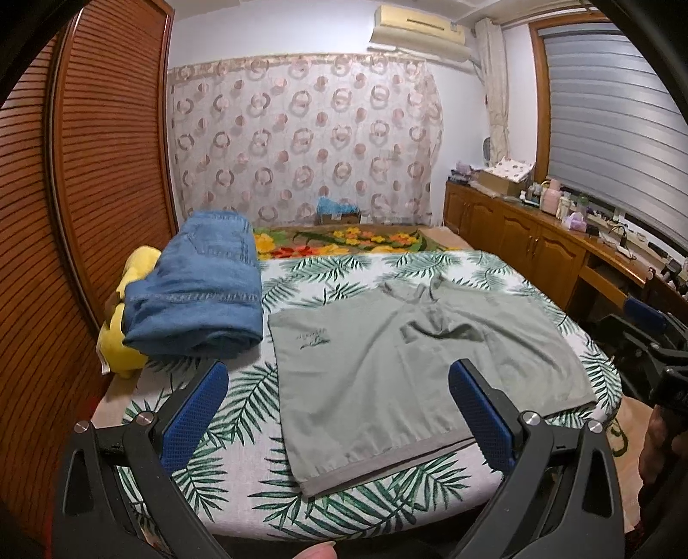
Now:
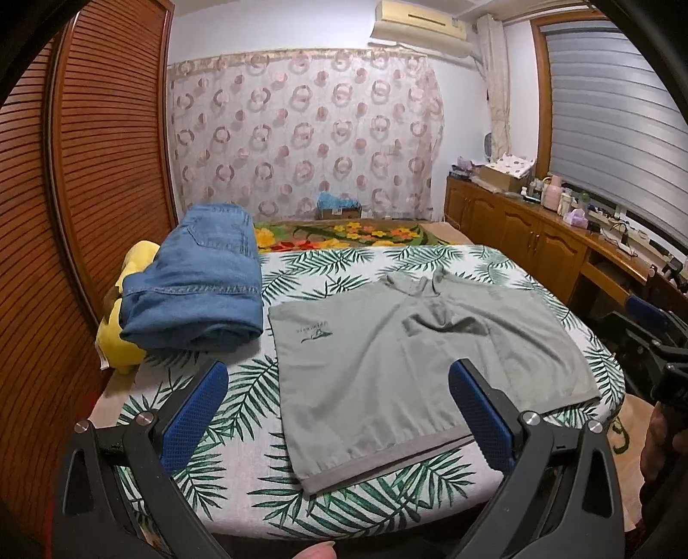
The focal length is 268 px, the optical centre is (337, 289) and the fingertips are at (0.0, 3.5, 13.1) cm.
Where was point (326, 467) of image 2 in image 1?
[324, 471]
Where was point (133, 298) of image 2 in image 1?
[135, 305]
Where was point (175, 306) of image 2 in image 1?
[176, 314]
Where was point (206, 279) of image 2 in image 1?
[207, 287]
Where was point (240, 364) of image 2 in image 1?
[241, 371]
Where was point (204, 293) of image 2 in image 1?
[205, 301]
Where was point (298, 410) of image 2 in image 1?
[297, 415]
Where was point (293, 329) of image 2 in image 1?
[293, 336]
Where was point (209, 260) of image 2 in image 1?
[209, 268]
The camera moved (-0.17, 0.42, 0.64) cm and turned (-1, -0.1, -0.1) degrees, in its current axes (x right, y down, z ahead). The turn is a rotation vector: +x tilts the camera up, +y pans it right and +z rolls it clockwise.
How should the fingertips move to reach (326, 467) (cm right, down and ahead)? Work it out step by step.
Match in image 1: (324, 471)
Lens distortion: too large to triangulate
Depth ≈ 17.7 cm
Right of the camera ≈ -0.9 cm
Down from the camera ≈ 14.1 cm
Offset = (right, down, depth) − fingertips = (-0.9, 14.1, 17.7) − (0.0, 3.5, 13.1) = (-0.9, 10.6, 4.6) cm
Would the fingertips close on that exact spot? no
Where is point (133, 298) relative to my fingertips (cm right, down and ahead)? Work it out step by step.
Match in image 1: (135, 305)
Lens distortion: too large to triangulate
Depth ≈ 24.3 cm
Right of the camera ≈ -23.7 cm
Down from the camera ≈ 1.0 cm
Offset = (right, down, depth) − fingertips = (-23.7, 1.0, 24.3) − (0.0, 3.5, 13.1) = (-23.7, -2.5, 11.2) cm
Would the fingertips close on that exact spot? no
